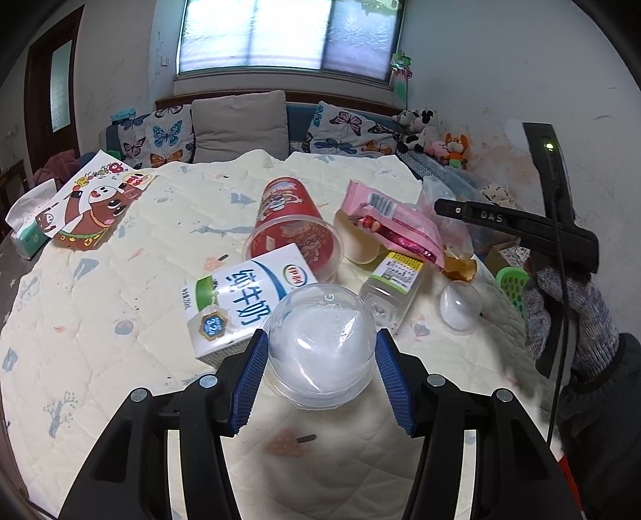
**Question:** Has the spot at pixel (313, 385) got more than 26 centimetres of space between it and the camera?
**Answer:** Nope.

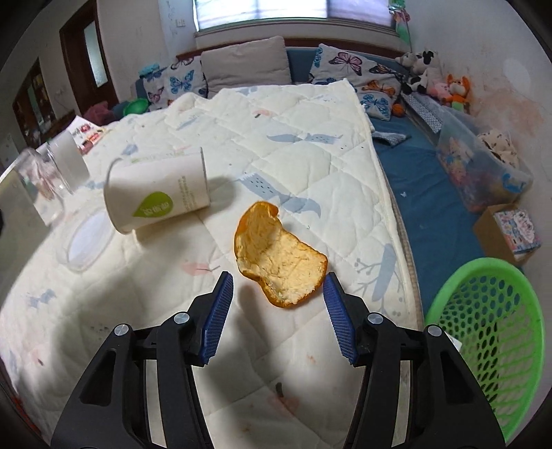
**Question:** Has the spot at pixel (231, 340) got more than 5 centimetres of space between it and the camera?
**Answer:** Yep.

